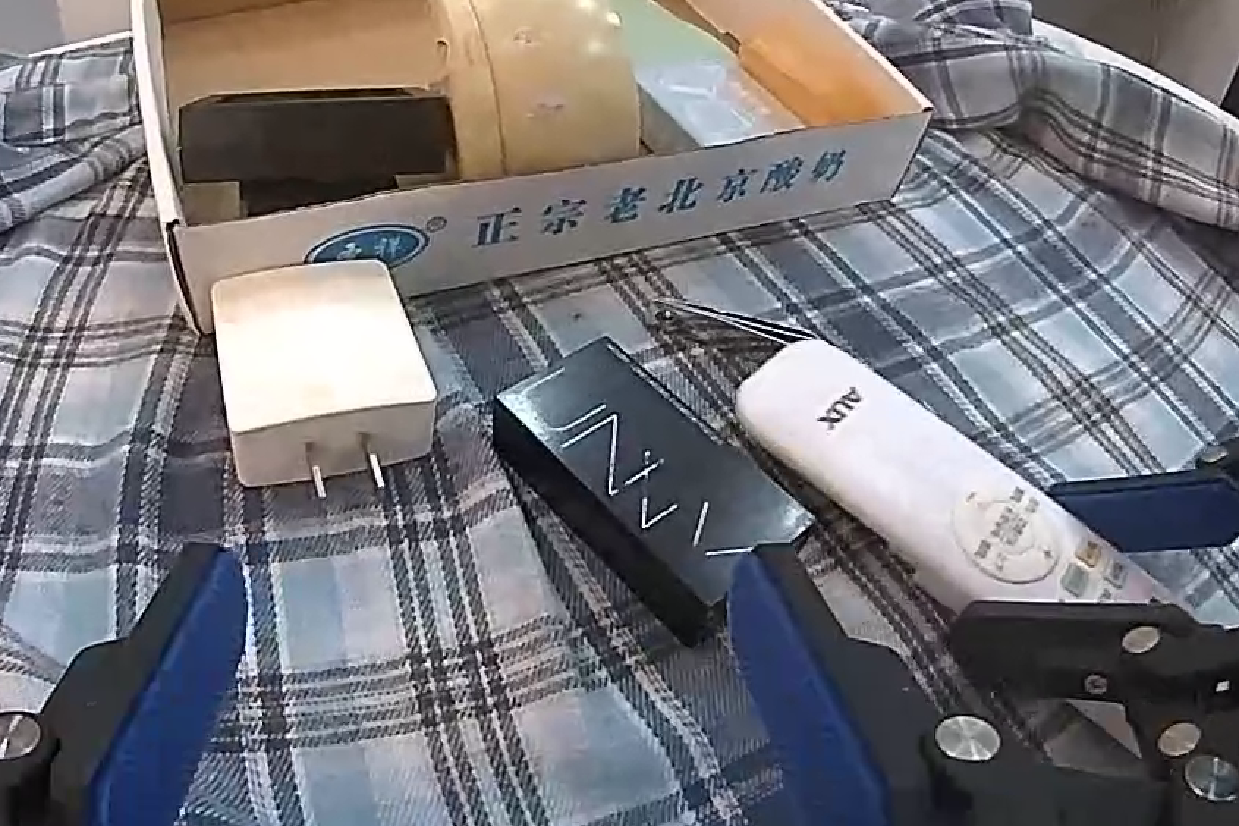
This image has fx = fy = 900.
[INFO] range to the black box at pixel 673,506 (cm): 17.5
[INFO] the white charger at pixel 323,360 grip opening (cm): 4.5
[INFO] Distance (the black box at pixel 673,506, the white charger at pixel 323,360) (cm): 8.1
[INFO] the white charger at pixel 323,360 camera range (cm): 19.5
